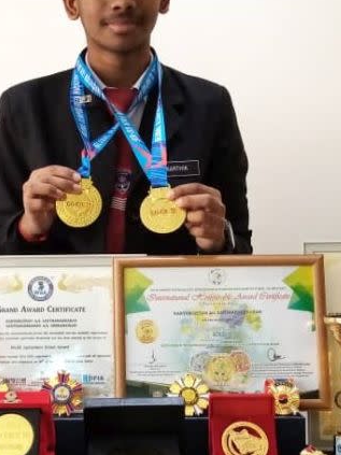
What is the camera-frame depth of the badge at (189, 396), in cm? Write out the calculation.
Edges: (176, 378), (204, 414)
Physical span parallel to the image plane: about 6.6 cm
Span in pixels = sqrt((204 - 176)^2 + (414 - 378)^2) = 46 px
Focal length: about 680 px
Distance = focal length * physical span / span in pixels = 680 * 6.6 / 46 = 97.6 cm
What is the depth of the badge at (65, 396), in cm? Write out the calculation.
Edges: (62, 370), (62, 417)
Physical span parallel to the image plane: about 6.8 cm
Span in pixels = 417 - 370 = 47 px
Distance = focal length * physical span / span in pixels = 680 * 6.8 / 47 = 98.4 cm
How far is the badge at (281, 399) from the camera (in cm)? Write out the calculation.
Edges: (283, 379), (283, 416)
Physical span parallel to the image plane: about 5.4 cm
Span in pixels = 416 - 379 = 37 px
Distance = focal length * physical span / span in pixels = 680 * 5.4 / 37 = 99.2 cm
